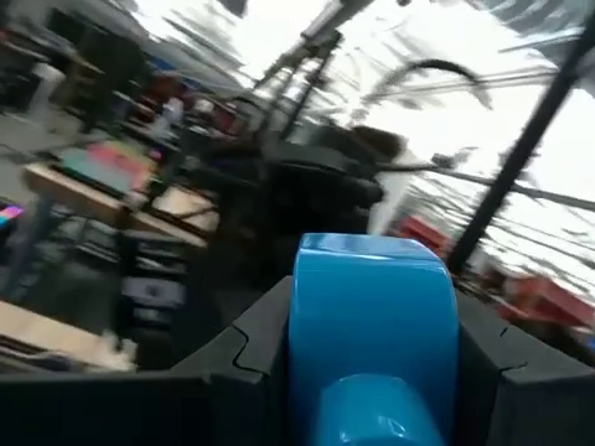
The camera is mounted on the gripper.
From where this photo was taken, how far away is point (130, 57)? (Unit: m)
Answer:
4.99 m
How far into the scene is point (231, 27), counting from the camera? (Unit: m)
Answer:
4.75 m
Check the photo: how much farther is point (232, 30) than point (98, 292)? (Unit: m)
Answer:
2.43 m
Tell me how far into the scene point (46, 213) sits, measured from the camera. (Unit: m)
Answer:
1.56 m
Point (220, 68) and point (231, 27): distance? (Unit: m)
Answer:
0.48 m
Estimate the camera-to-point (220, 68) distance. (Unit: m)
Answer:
4.92 m
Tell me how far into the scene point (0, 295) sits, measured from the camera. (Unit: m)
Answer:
1.58 m
